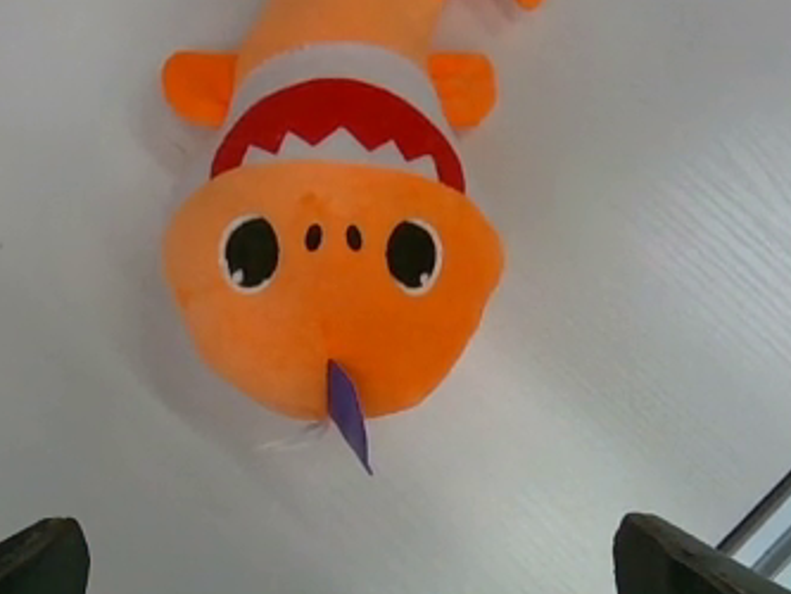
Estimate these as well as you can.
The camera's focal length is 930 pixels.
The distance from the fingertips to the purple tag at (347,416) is 151 mm.
